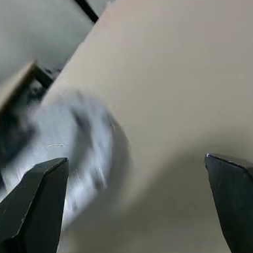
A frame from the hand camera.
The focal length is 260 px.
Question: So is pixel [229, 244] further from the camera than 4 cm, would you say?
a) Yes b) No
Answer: a

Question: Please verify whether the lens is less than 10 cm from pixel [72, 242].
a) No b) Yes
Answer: a

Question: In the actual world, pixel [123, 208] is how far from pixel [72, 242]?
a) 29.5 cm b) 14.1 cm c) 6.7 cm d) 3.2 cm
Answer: c

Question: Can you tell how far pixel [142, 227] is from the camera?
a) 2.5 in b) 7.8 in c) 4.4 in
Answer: b

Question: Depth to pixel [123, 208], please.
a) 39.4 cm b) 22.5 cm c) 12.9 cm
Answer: b

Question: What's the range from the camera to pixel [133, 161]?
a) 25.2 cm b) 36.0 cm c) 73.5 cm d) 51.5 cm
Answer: a

